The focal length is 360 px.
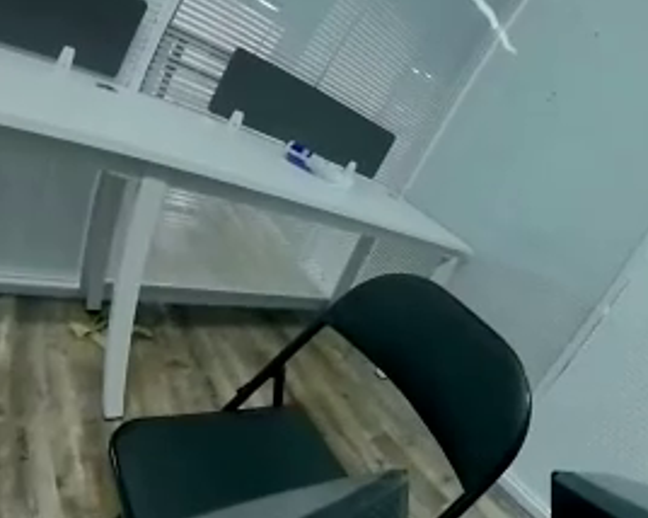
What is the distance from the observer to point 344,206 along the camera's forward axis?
103.9 cm

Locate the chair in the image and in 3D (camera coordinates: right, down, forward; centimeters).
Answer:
(226,463), at (-18.1, 32.7, 58.5)

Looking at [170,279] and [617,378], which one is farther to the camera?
[170,279]

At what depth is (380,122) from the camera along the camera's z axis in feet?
5.315

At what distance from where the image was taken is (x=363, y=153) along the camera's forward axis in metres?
1.626

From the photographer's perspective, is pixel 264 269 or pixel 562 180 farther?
pixel 264 269

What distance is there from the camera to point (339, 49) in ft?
4.466

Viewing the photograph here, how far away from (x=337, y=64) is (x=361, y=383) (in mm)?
1323

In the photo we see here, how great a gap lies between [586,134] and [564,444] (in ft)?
4.152

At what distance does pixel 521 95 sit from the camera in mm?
1432

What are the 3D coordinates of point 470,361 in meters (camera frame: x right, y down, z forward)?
(0.220, 0.161, 0.522)

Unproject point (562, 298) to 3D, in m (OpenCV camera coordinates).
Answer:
(0.878, 0.140, 1.162)

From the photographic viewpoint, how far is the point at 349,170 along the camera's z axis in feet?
5.359

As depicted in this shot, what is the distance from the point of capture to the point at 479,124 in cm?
157.9

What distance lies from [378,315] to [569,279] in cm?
94.4

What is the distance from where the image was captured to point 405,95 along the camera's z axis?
1.597 meters

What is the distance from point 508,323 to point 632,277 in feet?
1.733

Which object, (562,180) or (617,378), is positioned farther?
(562,180)
